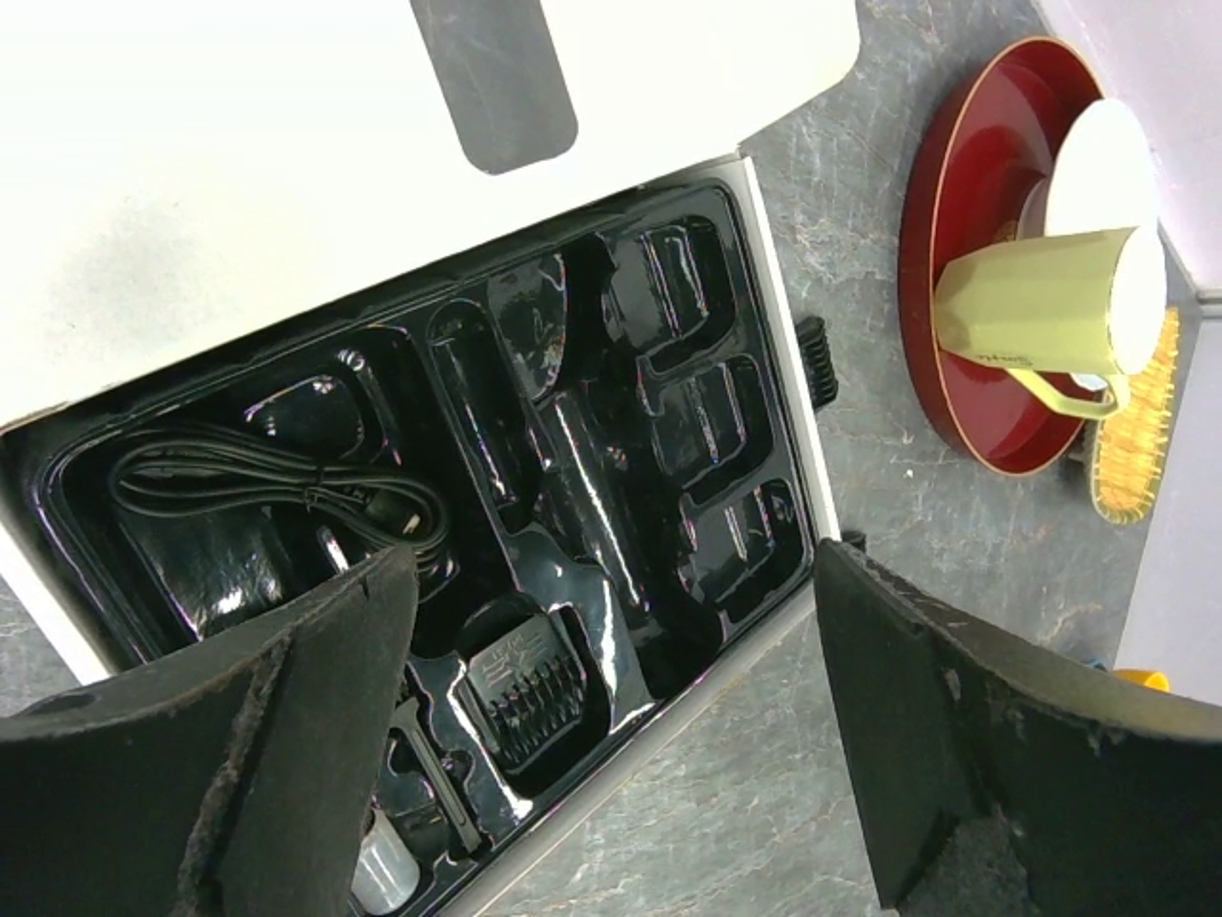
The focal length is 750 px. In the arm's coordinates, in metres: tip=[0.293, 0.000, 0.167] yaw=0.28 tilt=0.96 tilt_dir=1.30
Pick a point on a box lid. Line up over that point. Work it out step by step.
Box lid: pixel (222, 167)
Spot straight below the gripper: (384, 483)
Gap right in the picture ≈ -0.052 m
Gap up in the picture ≈ 0.088 m
Picture right, in the arm's axes = (cos(yaw), sin(yaw)) = (cos(0.28), sin(0.28)) = (0.961, 0.276)
Picture up, in the arm's axes = (-sin(yaw), cos(yaw)) = (-0.276, 0.961)
Move = gap right · picture right + gap up · picture up = -0.052 · (0.961, 0.276) + 0.088 · (-0.276, 0.961) = (-0.074, 0.070) m
New position = tip + move = (0.293, 0.000) + (-0.074, 0.070) = (0.219, 0.070) m
Distance to move = √((-0.074)² + 0.070²) = 0.102 m
Lined up before moving (within 0.02 m)? 0.102 ≥ 0.02, so no
